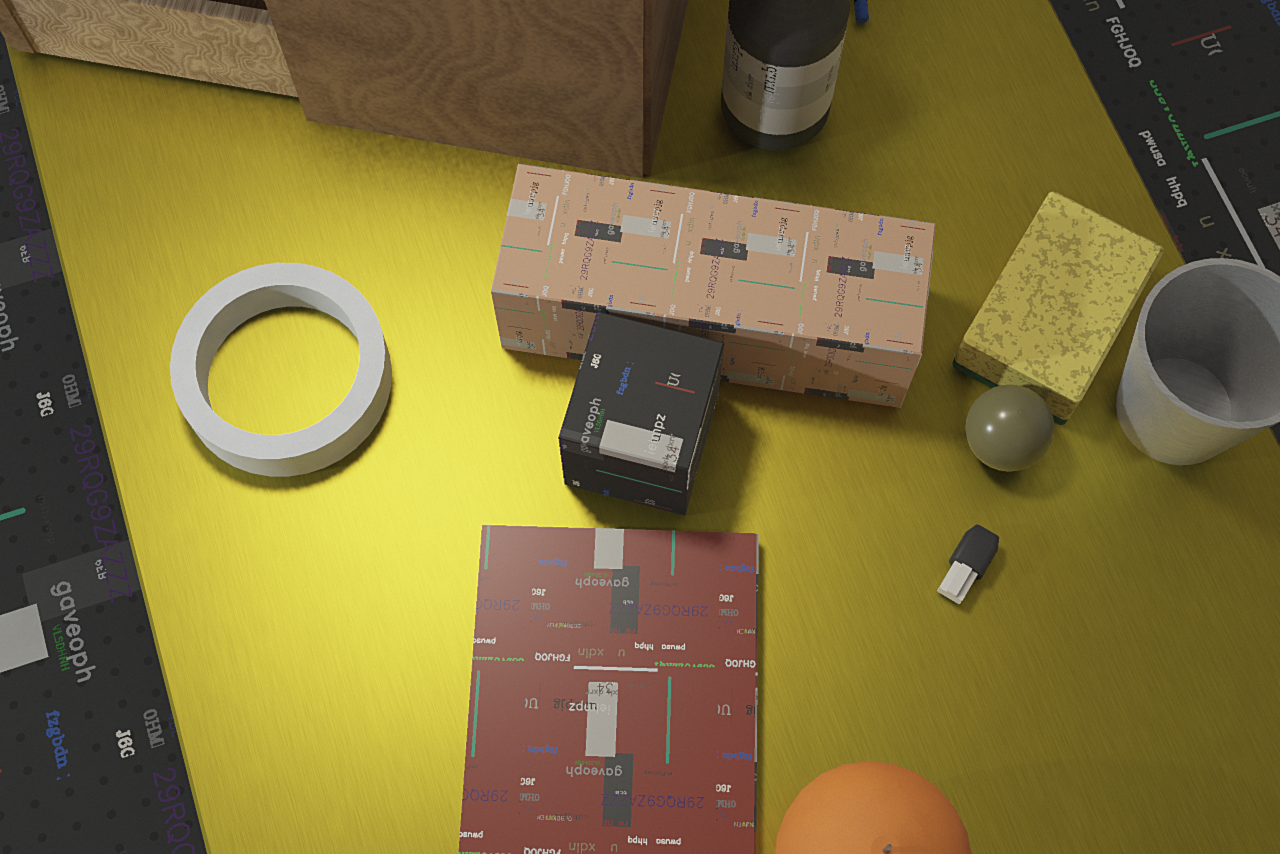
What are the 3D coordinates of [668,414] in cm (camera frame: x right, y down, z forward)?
(1.2, -0.5, 71.6)

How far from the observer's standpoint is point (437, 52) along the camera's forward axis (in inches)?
29.87

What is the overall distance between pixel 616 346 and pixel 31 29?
13.85 inches

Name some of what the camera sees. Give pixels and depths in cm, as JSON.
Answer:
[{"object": "plug", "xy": [969, 562], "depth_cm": 74.6}, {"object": "box", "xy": [718, 280], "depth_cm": 73.8}]

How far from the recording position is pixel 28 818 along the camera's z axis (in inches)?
60.23

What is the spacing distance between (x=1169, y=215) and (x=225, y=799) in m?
1.331

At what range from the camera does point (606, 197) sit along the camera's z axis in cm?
75.3

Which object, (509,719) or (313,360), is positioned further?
(313,360)

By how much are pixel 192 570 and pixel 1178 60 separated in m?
1.413

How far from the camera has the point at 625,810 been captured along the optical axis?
707mm

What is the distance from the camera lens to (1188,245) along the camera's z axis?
5.721 ft

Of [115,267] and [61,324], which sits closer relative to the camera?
[115,267]

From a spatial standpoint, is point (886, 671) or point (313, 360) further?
point (313, 360)

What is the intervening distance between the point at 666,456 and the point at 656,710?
11.2 cm

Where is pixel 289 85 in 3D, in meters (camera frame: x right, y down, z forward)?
(-0.176, -0.171, 0.832)

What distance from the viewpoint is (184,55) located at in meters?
0.824

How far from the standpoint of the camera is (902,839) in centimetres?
64.3

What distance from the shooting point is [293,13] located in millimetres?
752
